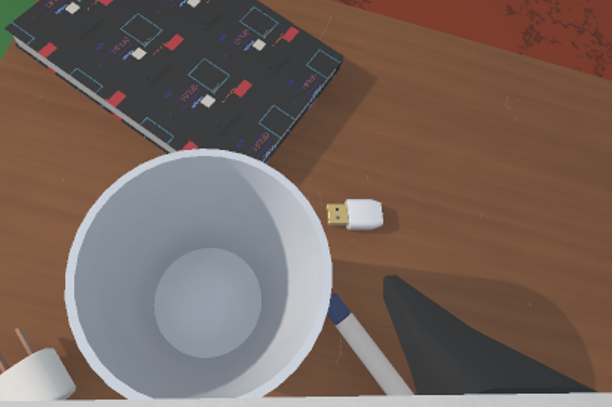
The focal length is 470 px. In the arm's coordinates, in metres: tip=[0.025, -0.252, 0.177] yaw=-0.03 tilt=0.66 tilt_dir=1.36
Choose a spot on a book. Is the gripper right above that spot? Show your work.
Book: at (177, 49)
Going straight down, the gripper lands at: (203, 328)
Error right in the image ≈ -0.025 m
Error up in the image ≈ 0.166 m
Image right, in the arm's axes = (cos(yaw), sin(yaw)) = (cos(-0.03), sin(-0.03)) = (1.000, -0.030)
Image up, in the arm's axes = (-sin(yaw), cos(yaw)) = (0.030, 1.000)
Move = error right * image right + error up * image up = -0.025 * (1.000, -0.030) + 0.166 * (0.030, 1.000) = (-0.020, 0.167) m
Goal = tip + move = (0.025, -0.252) + (-0.020, 0.167) = (0.005, -0.085) m
Distance to move = sqrt((-0.020)^2 + 0.167^2) = 0.168 m
Lined up (within 0.02 m)? 0.168 >= 0.02, so no
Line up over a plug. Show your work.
Plug: at (31, 376)
Going straight down, the gripper lands at: (203, 328)
Error right in the image ≈ -0.075 m
Error up in the image ≈ -0.021 m
Image right, in the arm's axes = (cos(yaw), sin(yaw)) = (cos(-0.03), sin(-0.03)) = (1.000, -0.030)
Image up, in the arm's axes = (-sin(yaw), cos(yaw)) = (0.030, 1.000)
Move = error right * image right + error up * image up = -0.075 * (1.000, -0.030) + (-0.021) * (0.030, 1.000) = (-0.076, -0.019) m
Goal = tip + move = (0.025, -0.252) + (-0.076, -0.019) = (-0.051, -0.271) m
Distance to move = sqrt((-0.076)^2 + (-0.019)^2) = 0.078 m
Lined up before the move (within 0.02 m)? 0.078 >= 0.02, so no
